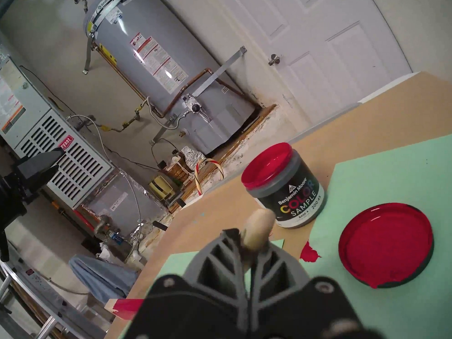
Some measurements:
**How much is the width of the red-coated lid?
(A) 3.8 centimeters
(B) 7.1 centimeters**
B

